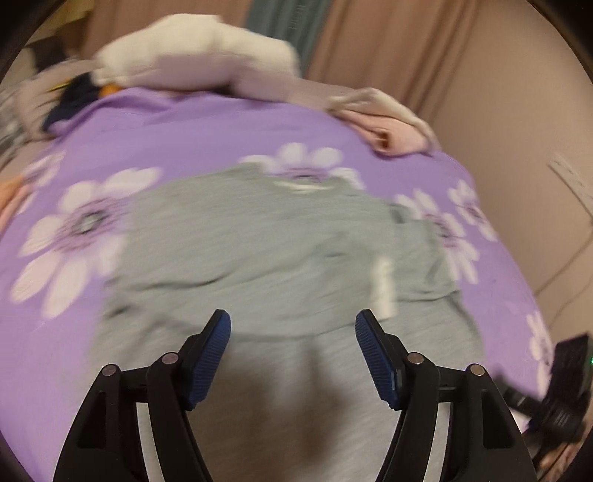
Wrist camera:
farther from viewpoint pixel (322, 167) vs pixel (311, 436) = pixel (322, 167)
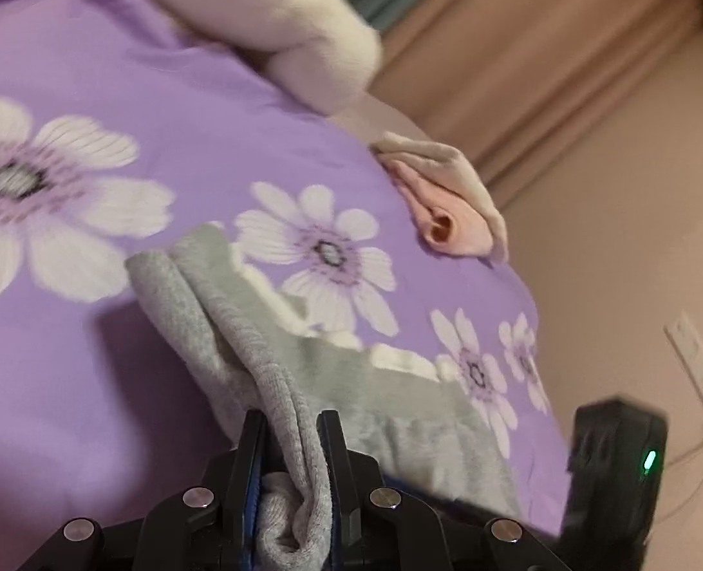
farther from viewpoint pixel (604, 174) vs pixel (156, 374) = pixel (604, 174)
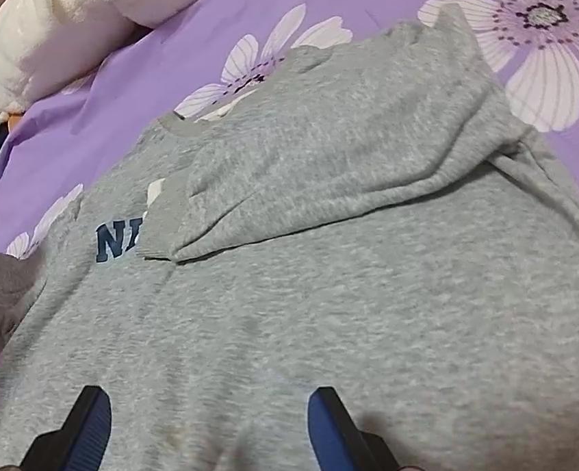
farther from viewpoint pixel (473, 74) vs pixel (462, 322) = pixel (473, 74)
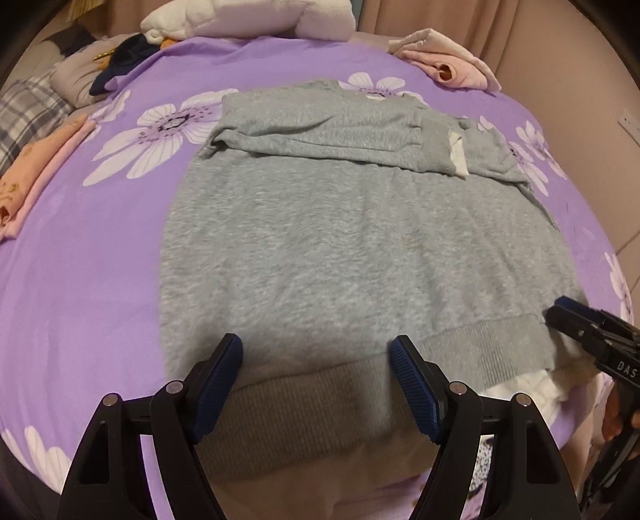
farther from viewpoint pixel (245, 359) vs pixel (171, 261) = pixel (171, 261)
